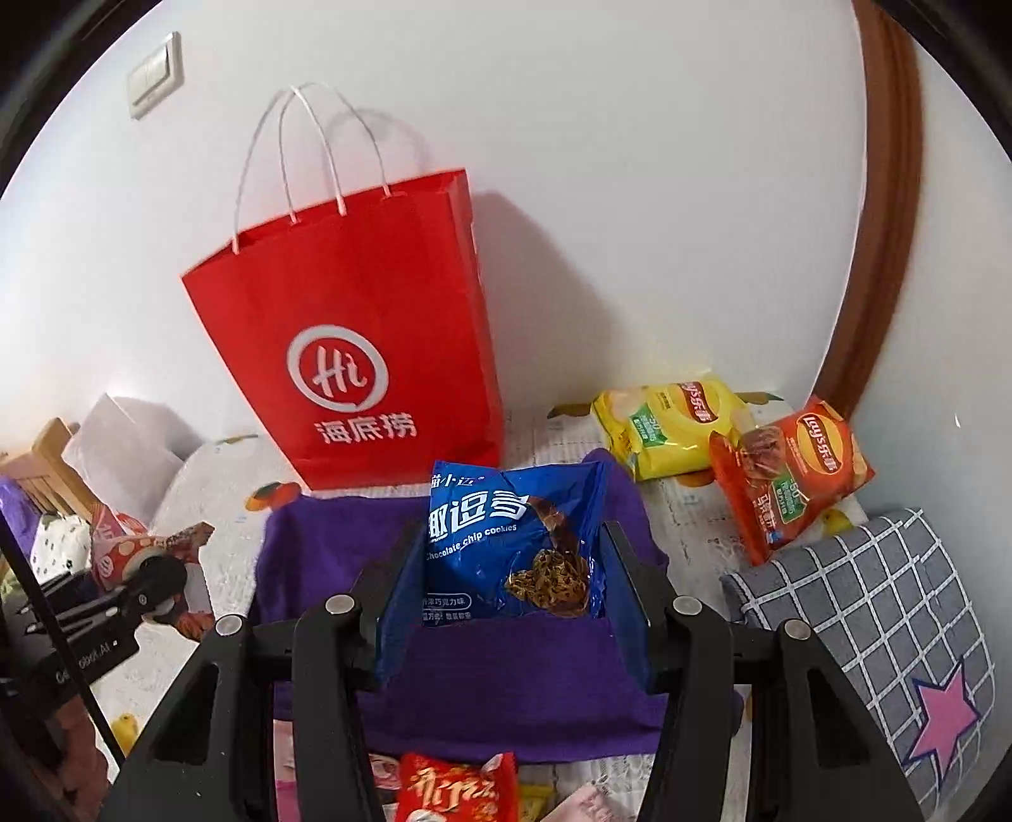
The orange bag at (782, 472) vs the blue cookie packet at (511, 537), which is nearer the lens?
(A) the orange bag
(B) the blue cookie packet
(B)
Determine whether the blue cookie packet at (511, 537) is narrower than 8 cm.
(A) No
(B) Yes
(B)
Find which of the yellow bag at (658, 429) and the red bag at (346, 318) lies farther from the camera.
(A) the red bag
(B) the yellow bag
(B)
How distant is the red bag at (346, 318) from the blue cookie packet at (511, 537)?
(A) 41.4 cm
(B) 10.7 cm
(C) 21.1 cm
(C)
